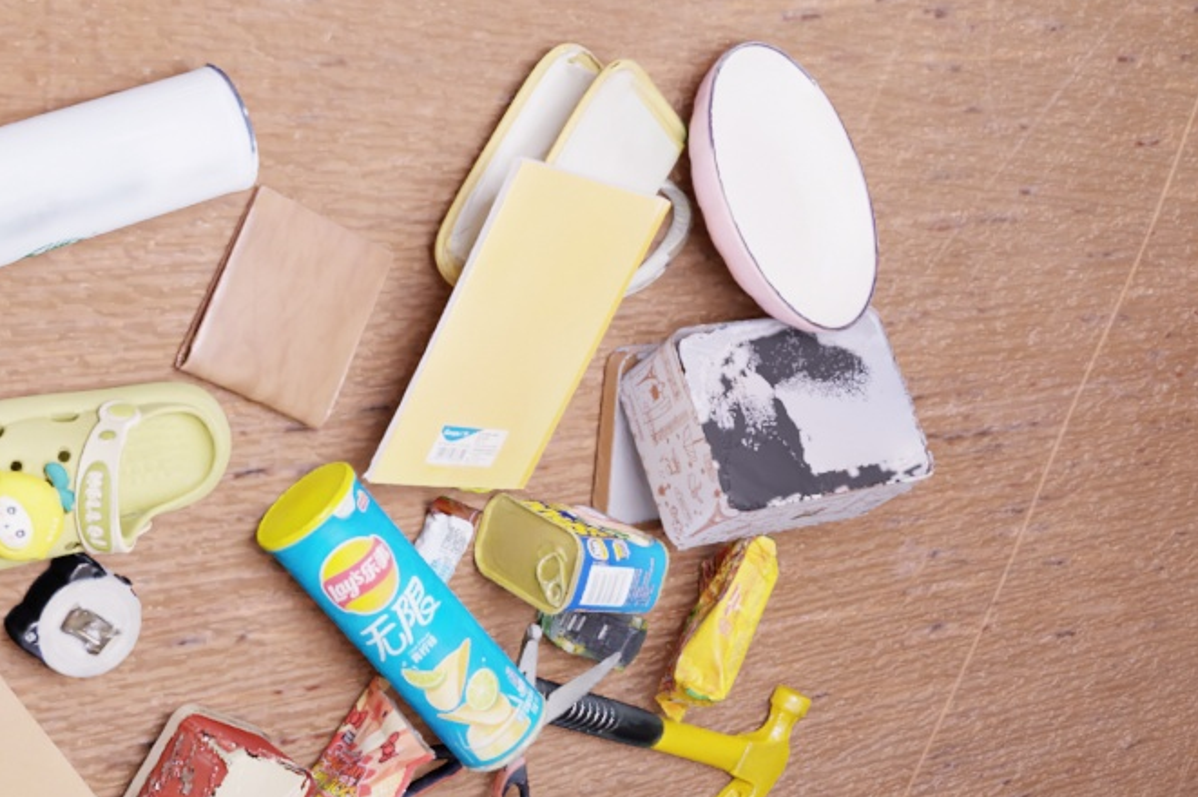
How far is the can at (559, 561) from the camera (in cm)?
108.9
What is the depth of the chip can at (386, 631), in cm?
102.7
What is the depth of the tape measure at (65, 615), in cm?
95.6
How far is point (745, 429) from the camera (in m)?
1.063
